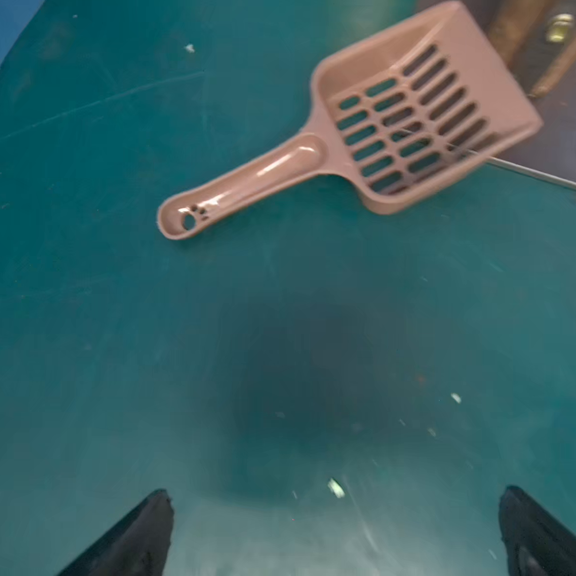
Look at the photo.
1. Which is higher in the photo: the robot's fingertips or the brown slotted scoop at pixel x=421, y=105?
the brown slotted scoop at pixel x=421, y=105
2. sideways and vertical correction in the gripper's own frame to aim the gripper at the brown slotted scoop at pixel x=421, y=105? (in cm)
right by 5.2 cm; up by 9.9 cm
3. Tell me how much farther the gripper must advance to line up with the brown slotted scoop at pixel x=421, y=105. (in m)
0.165 m
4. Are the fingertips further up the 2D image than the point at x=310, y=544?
yes
